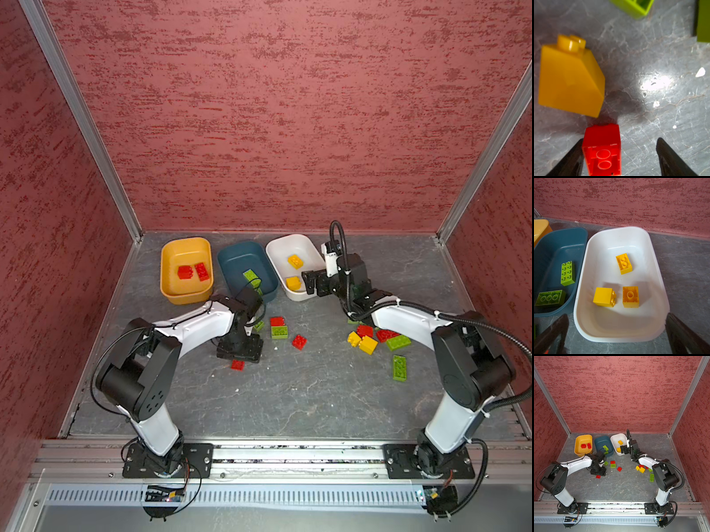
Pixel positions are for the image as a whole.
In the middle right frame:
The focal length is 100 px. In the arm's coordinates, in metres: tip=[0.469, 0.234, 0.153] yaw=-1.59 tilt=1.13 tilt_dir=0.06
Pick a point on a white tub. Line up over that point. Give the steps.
White tub: pixel (621, 329)
Going straight down, the gripper lands at: (626, 332)
Gap right in the picture ≈ -0.010 m
Gap up in the picture ≈ 0.006 m
Picture right, in the arm's axes = (cos(yaw), sin(yaw)) = (cos(-1.59), sin(-1.59)) = (-0.019, -1.000)
Picture up, in the arm's axes = (-sin(yaw), cos(yaw)) = (1.000, -0.019)
Move = gap right · picture right + gap up · picture up = -0.010 · (-0.019, -1.000) + 0.006 · (1.000, -0.019) = (0.006, 0.010) m
Goal = tip + move = (0.469, 0.234) + (0.006, 0.010) = (0.475, 0.244) m
Distance to move = √(0.006² + 0.010²) = 0.012 m
Lined up before the move (within 0.02 m)? 0.012 < 0.02, so yes
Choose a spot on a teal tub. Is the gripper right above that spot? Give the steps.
Teal tub: pixel (545, 269)
Going straight down, the gripper lands at: (626, 332)
Gap right in the picture ≈ -0.244 m
Gap up in the picture ≈ 0.161 m
Picture right, in the arm's axes = (cos(yaw), sin(yaw)) = (cos(-1.59), sin(-1.59)) = (-0.019, -1.000)
Picture up, in the arm's axes = (-sin(yaw), cos(yaw)) = (1.000, -0.019)
Move = gap right · picture right + gap up · picture up = -0.244 · (-0.019, -1.000) + 0.161 · (1.000, -0.019) = (0.166, 0.241) m
Goal = tip + move = (0.469, 0.234) + (0.166, 0.241) = (0.635, 0.475) m
Distance to move = √(0.166² + 0.241²) = 0.293 m
Lined up (within 0.02 m)? 0.293 ≥ 0.02, so no
